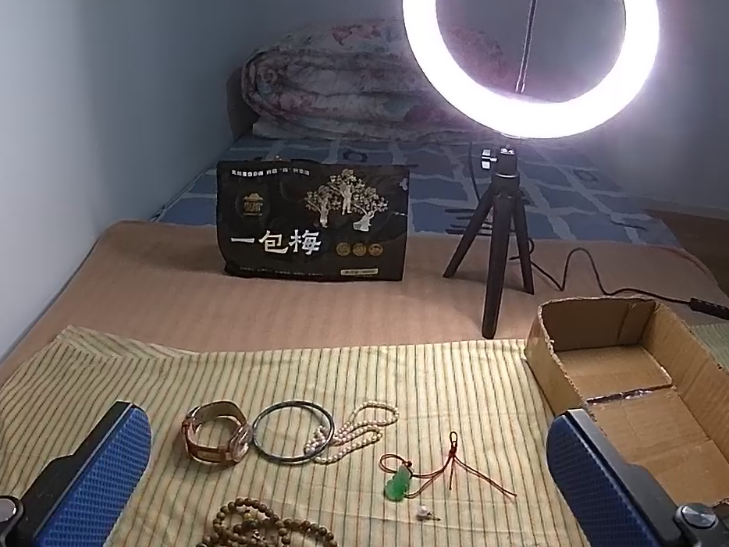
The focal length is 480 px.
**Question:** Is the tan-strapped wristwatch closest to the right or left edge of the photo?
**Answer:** left

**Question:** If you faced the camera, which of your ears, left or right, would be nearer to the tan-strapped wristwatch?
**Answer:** right

